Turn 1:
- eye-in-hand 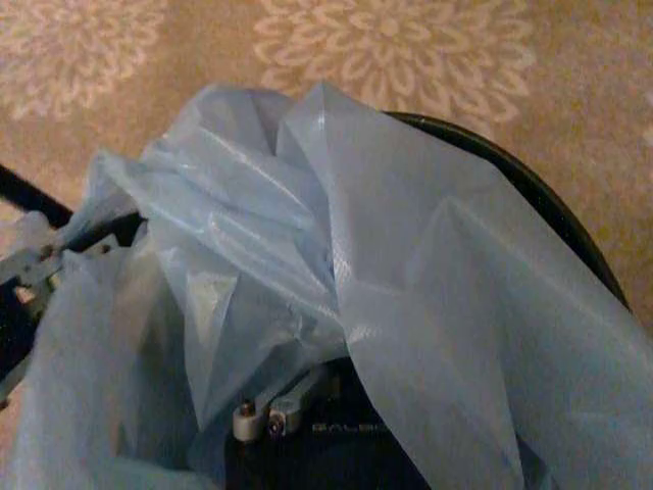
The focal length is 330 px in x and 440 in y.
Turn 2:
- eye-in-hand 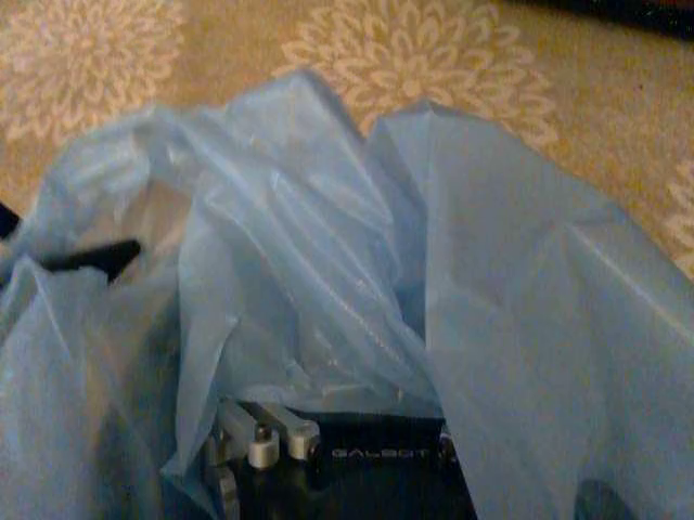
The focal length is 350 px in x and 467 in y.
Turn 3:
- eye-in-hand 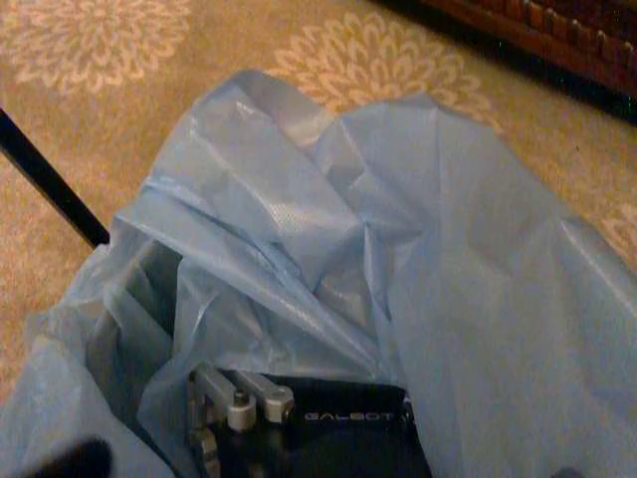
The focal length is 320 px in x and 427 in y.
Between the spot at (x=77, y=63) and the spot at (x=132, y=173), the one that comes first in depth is the spot at (x=132, y=173).
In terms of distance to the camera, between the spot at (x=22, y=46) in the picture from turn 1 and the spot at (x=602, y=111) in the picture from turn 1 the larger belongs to the spot at (x=22, y=46) in the picture from turn 1.
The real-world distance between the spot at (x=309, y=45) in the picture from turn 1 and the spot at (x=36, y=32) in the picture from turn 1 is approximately 0.49 m.
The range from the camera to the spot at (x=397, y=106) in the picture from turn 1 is 0.50 m.
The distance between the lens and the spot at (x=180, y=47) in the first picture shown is 0.56 m.
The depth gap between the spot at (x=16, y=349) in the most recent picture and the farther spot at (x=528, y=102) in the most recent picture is 0.26 m.
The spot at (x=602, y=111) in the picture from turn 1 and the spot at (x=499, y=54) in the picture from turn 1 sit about 0.16 m from each other.
